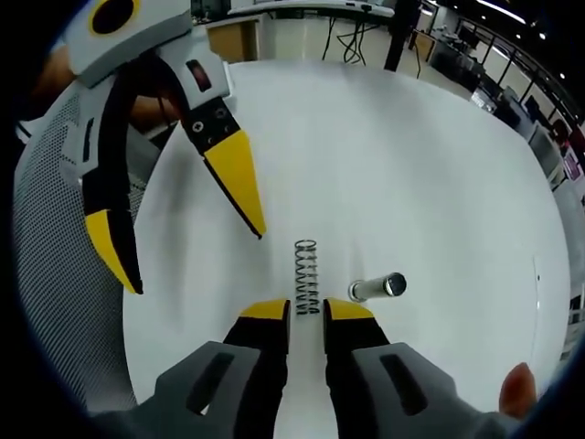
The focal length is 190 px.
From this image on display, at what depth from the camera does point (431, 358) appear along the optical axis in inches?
3.88

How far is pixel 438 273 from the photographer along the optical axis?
0.430 feet

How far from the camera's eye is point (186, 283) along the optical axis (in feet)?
0.41

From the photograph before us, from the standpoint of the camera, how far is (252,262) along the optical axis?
0.440 ft

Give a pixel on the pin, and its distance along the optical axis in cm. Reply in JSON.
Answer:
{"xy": [375, 289], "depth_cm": 8.6}

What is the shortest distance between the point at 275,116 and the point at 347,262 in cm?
17.8

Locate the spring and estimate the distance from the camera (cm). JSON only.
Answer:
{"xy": [307, 271], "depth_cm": 13.3}

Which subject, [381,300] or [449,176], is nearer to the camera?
[381,300]

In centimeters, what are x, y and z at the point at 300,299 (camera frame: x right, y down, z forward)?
(0.0, 5.6, 12.4)

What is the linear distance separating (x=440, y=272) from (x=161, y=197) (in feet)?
0.88

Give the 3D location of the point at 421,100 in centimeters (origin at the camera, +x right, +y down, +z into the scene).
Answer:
(22.6, -21.6, 25.8)

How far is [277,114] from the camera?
0.21 metres

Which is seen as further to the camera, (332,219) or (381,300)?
(332,219)

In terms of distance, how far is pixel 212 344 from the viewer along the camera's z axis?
0.06 meters

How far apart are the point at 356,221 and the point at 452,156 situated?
19.1 cm

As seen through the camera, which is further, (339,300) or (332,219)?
(332,219)

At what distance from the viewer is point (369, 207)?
0.16m

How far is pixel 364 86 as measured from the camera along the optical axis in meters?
0.25

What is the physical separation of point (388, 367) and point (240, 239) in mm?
126
